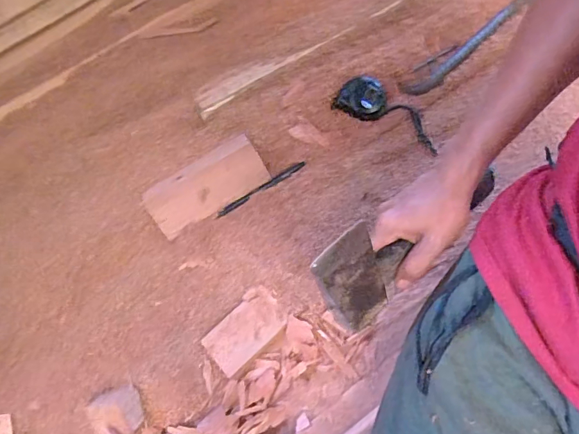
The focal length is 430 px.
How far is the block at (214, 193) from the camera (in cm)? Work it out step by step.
Edges: (152, 219), (259, 154)
True size across the view ≈ 17.1 cm
Apparent size = √((259 - 152)² + (219 - 154)²) = 125 px
Distance = focal length × true size / apparent size = 430 × 17.1 / 125 = 58.8 cm
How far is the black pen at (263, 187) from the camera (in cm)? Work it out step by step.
Edges: (216, 217), (305, 162)
True size across the view ≈ 14.8 cm
Apparent size = √((305 - 216)² + (217 - 162)²) = 105 px
Distance = focal length × true size / apparent size = 430 × 14.8 / 105 = 60.6 cm
